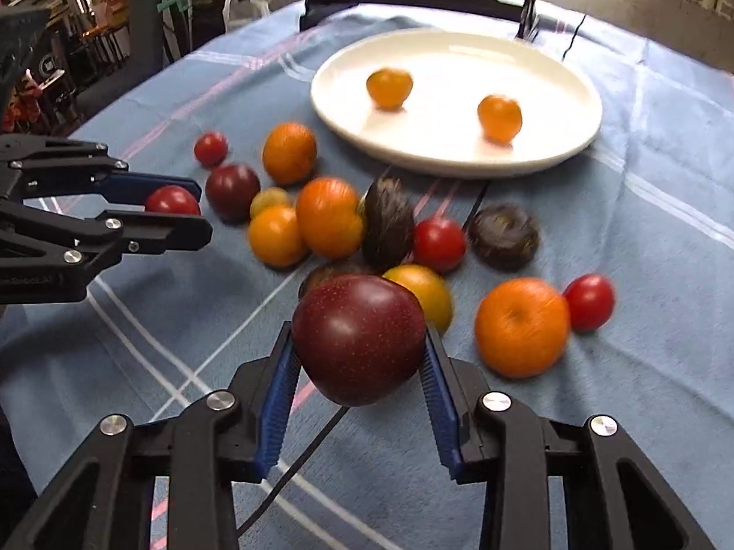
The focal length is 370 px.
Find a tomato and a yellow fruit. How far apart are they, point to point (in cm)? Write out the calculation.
Tomato: pixel (589, 296), depth ≈ 15.5 cm
Yellow fruit: pixel (432, 291), depth ≈ 15.9 cm
Gap across the image ≈ 8.1 cm
Depth gap = 15.9 - 15.5 = 0.4 cm
Distance = √(gap across the image² + depth gap²) = √(8.1² + 0.4²) = 8.1 cm
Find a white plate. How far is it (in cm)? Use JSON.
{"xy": [435, 137], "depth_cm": 27.9}
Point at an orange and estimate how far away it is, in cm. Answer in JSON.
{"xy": [522, 321], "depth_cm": 14.3}
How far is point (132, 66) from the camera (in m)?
1.683
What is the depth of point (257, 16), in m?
1.142
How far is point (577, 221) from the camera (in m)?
0.213
